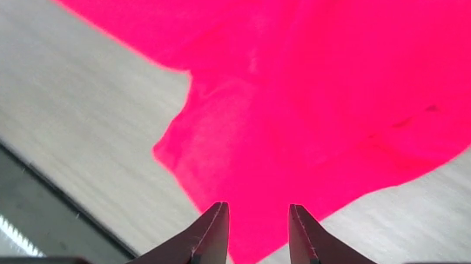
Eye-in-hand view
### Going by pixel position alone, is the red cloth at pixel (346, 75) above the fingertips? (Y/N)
Y.

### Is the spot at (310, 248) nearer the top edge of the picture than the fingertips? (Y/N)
N.

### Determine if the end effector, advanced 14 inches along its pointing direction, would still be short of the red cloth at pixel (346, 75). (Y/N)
N

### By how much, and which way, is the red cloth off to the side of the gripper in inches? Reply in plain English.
Just about 2.7 inches right.

